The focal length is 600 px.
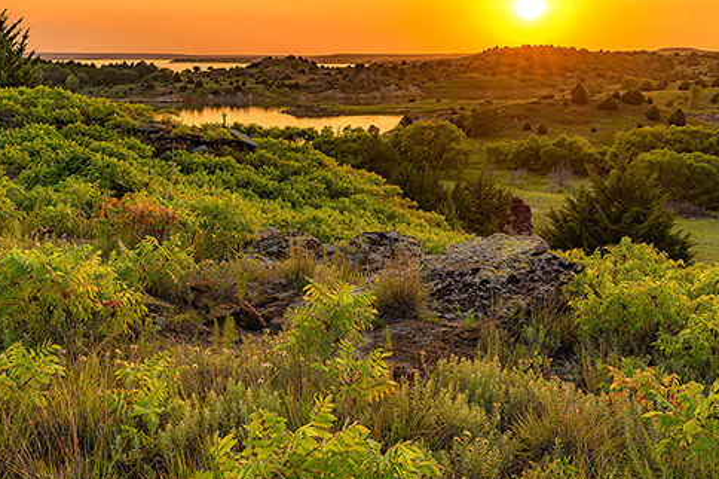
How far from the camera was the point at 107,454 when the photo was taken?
3.12m

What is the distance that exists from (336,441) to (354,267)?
6388 millimetres

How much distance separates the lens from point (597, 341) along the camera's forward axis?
19.4 feet

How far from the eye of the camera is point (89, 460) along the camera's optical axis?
9.87 feet

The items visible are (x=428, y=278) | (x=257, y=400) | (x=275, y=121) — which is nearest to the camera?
(x=257, y=400)

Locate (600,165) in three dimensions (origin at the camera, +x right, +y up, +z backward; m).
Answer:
(15.94, 4.87, -39.74)

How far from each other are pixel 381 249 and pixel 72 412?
6525 mm

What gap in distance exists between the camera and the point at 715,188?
31953 mm

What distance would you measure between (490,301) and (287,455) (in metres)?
4.67

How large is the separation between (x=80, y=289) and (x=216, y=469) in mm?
2352

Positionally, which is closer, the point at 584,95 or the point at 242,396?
the point at 242,396

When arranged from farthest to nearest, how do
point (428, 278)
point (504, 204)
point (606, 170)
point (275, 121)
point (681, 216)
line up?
1. point (275, 121)
2. point (606, 170)
3. point (681, 216)
4. point (504, 204)
5. point (428, 278)

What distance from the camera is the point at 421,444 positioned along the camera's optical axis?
313 centimetres

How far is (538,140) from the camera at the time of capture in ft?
145

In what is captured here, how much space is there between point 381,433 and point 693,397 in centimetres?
160

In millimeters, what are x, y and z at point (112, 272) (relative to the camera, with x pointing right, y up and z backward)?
(-2031, -273, -4945)

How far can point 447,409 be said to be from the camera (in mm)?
3549

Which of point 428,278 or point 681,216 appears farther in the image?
point 681,216

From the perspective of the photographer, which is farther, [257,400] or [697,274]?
[697,274]

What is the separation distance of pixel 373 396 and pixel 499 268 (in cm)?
388

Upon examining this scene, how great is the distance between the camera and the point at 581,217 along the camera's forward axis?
15957 millimetres

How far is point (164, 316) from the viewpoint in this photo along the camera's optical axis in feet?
19.3

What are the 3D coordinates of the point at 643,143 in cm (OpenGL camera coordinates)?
(1960, 661, -4143)
